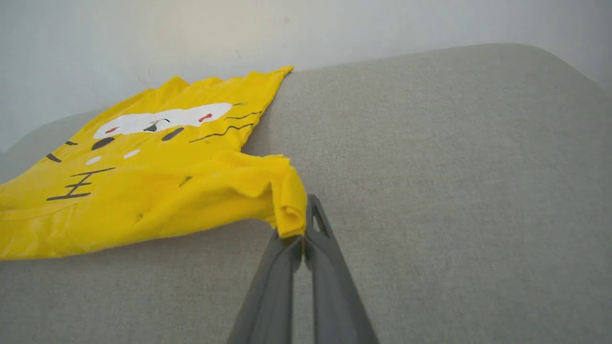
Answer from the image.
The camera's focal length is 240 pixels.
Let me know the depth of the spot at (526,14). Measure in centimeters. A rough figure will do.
47 cm.
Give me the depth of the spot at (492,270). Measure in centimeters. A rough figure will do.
17 cm.
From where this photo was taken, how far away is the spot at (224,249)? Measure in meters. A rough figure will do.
0.21 m.
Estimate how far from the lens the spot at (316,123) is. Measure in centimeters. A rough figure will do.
30 cm.
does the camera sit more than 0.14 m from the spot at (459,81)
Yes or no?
Yes.
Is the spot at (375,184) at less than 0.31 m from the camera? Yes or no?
Yes.
